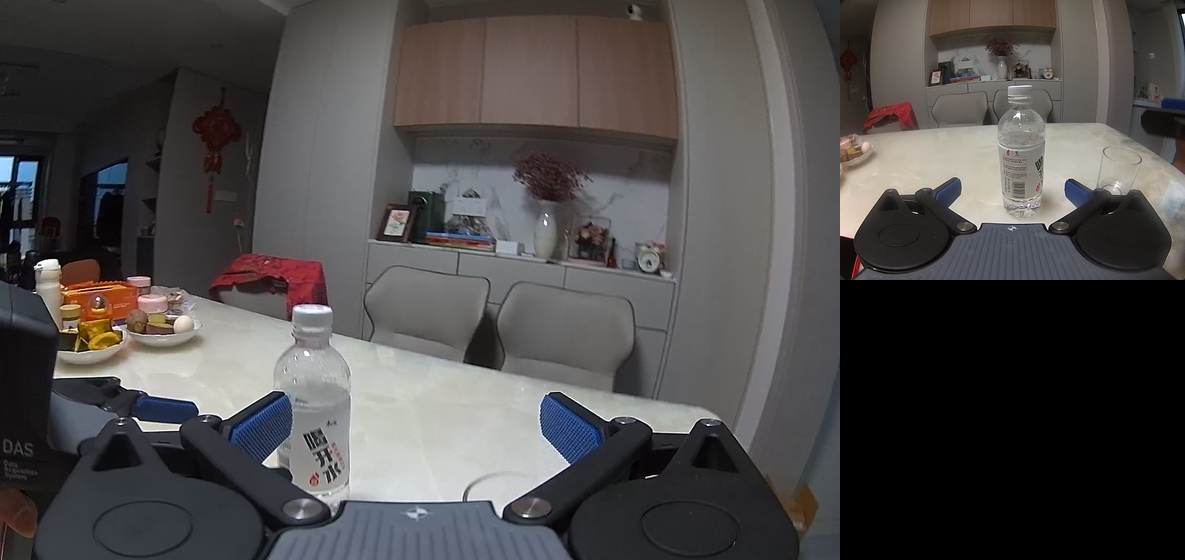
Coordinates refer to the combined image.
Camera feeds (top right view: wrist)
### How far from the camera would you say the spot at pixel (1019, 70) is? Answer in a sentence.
The spot at pixel (1019, 70) lies at roughly 1499 millimetres from the camera.

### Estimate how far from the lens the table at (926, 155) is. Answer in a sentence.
In this image, the depth of the table at (926, 155) is roughly 426 millimetres.

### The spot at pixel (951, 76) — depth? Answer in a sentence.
The camera's distance to the spot at pixel (951, 76) comes out to 1475 millimetres.

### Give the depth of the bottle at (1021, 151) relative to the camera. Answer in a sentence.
The image puts the bottle at (1021, 151) at a depth of 174 millimetres.

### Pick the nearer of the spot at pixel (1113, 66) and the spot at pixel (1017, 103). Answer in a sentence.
Looking at the spot at pixel (1113, 66) and the spot at pixel (1017, 103), what sits nearer the lens is the spot at pixel (1017, 103).

